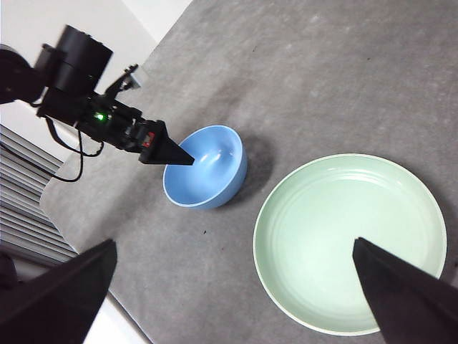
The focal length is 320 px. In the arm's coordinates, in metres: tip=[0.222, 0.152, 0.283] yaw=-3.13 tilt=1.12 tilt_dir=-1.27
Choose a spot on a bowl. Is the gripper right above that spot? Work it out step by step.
Bowl: pixel (208, 167)
Where the gripper would land: below the image
Offset right in the image ≈ -0.184 m
Offset up in the image ≈ 0.276 m
Image right, in the arm's axes = (cos(yaw), sin(yaw)) = (cos(-3.13), sin(-3.13)) = (-1.000, -0.012)
Image up, in the arm's axes = (-sin(yaw), cos(yaw)) = (0.012, -1.000)
Move = offset right × image right + offset up × image up = -0.184 × (-1.000, -0.012) + 0.276 × (0.012, -1.000) = (0.187, -0.274) m
Target = tip + move = (0.222, 0.152) + (0.187, -0.274) = (0.409, -0.122) m
Length of the move = √(0.187² + (-0.274)²) = 0.332 m
Lined up (within 0.02 m)? 0.332 ≥ 0.02, so no
